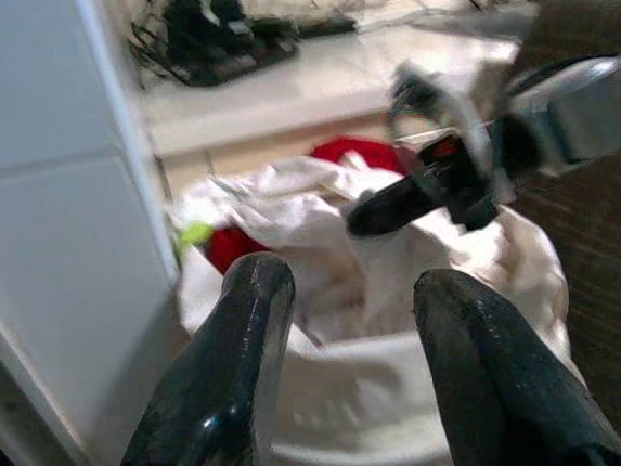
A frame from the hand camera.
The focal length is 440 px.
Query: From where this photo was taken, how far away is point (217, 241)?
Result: around 16.5in
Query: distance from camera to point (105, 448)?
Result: around 17.8in
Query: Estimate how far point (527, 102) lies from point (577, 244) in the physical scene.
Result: around 11.8in
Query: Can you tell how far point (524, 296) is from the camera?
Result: around 12.6in
